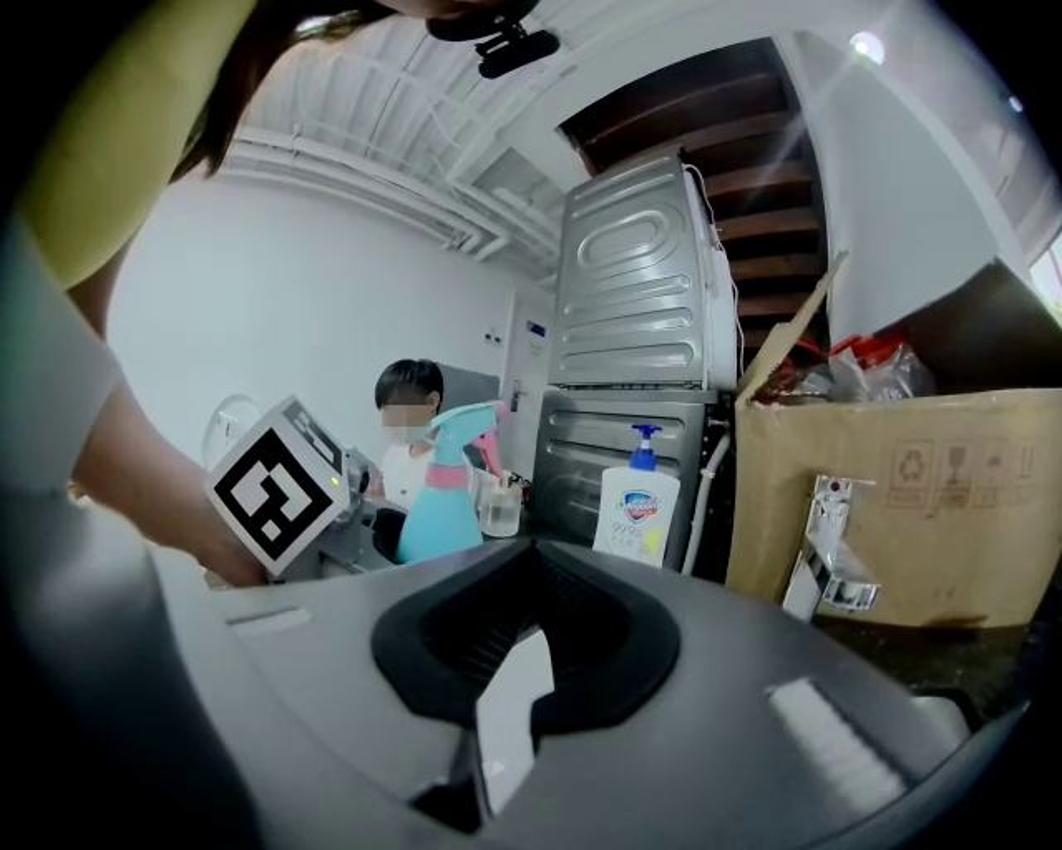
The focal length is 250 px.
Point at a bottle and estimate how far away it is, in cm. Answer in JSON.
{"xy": [639, 497], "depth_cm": 26.5}
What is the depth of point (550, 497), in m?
0.787
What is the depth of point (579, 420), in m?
0.727
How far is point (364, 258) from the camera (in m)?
1.466
